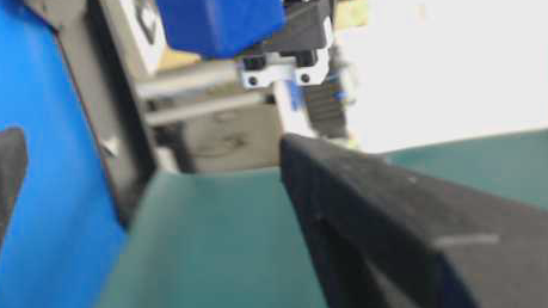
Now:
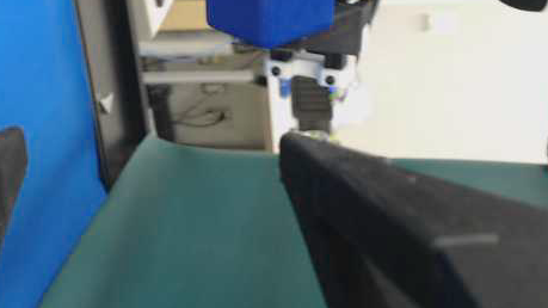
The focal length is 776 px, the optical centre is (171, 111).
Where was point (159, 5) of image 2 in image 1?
[151, 43]
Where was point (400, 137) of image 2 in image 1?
[419, 131]
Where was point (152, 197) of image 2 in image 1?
[172, 230]
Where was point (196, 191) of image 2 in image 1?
[214, 216]
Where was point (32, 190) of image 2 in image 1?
[52, 242]
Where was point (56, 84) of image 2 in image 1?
[58, 136]
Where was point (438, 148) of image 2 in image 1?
[459, 134]
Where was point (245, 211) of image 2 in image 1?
[264, 227]
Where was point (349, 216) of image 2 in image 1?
on the gripper
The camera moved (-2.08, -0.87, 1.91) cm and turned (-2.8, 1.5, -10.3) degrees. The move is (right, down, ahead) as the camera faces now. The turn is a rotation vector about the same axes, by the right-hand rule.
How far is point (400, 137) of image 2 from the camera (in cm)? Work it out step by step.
Same point in image 1: (419, 131)
Lens distortion: small
Without the rotation = (419, 131) rotated by (2.8, -1.5, 10.3) degrees = (392, 135)
Shift in x = 392 − 400 = -8 px, too small to triangulate
Depth ≈ 283.7 cm
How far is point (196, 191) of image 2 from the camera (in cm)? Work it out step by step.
Same point in image 1: (214, 216)
Lens distortion: small
Without the rotation = (214, 216) rotated by (2.8, -1.5, 10.3) degrees = (178, 182)
Shift in x = 178 − 196 = -18 px
Pixels from centre = 178 − 171 = 7 px
Depth = (focal length × move right − pixels from centre × move ahead) / shift = (776 × (-2.08) − 7 × 1.91) / (-18) = (-1614.08 − 13.37) / (-18) = -1627.45 / (-18) = 90.4 cm
